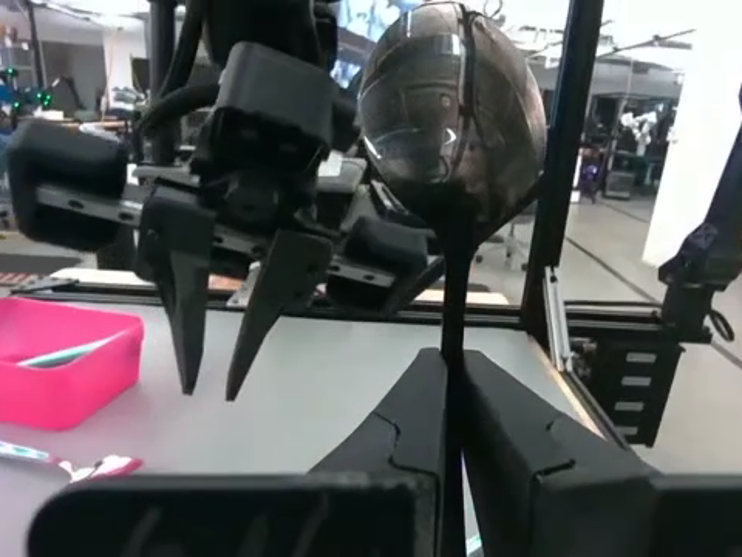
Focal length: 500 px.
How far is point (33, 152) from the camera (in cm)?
19.7
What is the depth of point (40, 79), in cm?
433.3
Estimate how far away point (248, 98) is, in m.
0.203
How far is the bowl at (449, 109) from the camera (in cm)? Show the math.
Real span ~ 4.5 cm
Edge pixels: (383, 35), (525, 204)
Span in pixels = sqrt((525 - 383)**2 + (204 - 35)**2) = 221 px
Depth = focal length * real span / span in pixels = 500 * 4.5 / 221 = 10.2 cm
